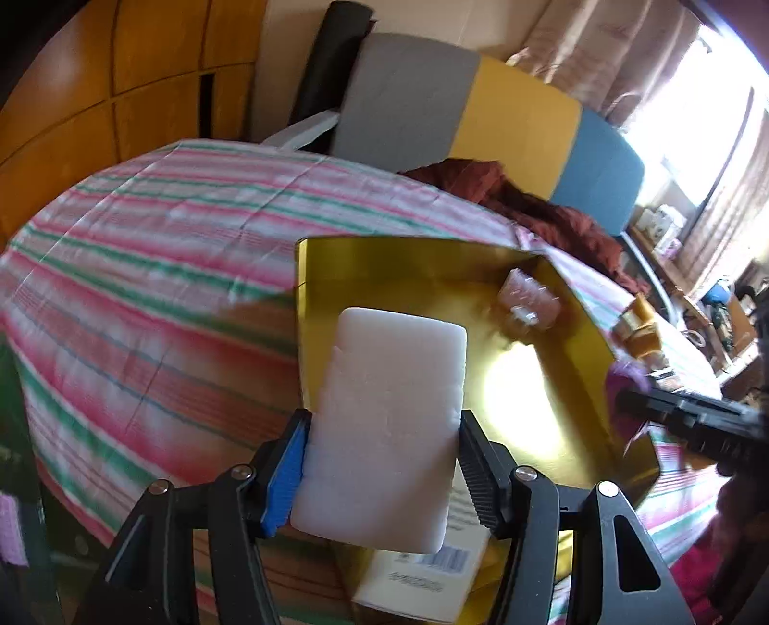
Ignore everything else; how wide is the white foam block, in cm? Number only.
5.4
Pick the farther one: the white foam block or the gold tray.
gold tray
